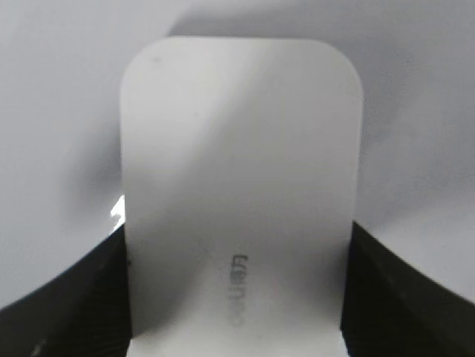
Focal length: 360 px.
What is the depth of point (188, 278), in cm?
10.1
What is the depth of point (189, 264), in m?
0.101
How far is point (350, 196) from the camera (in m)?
0.097
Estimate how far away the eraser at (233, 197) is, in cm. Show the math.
Actual size ~ 6.1 cm
Edge pixels: (125, 197), (355, 197)
Size in pixels = 355 - 125 = 230 px
Depth = focal length * actual size / size in pixels = 360 * 6.1 / 230 = 9.5 cm
